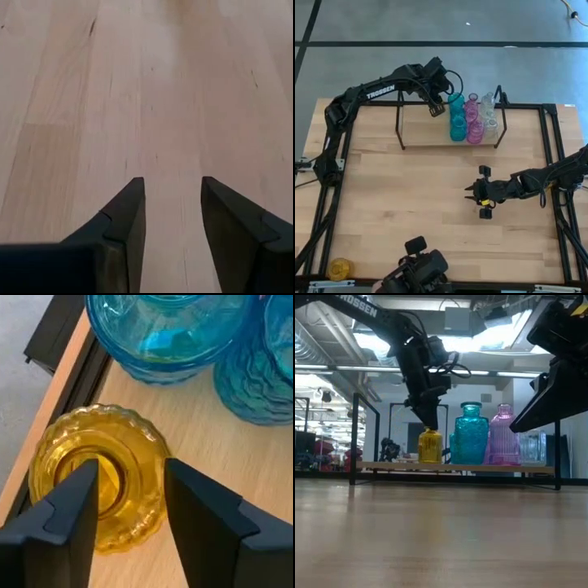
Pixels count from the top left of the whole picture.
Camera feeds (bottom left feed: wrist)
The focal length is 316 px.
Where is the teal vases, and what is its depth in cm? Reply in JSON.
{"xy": [170, 305], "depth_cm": 11.2}
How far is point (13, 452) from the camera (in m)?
1.11
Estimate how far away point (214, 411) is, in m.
0.19
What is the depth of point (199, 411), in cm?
19.4
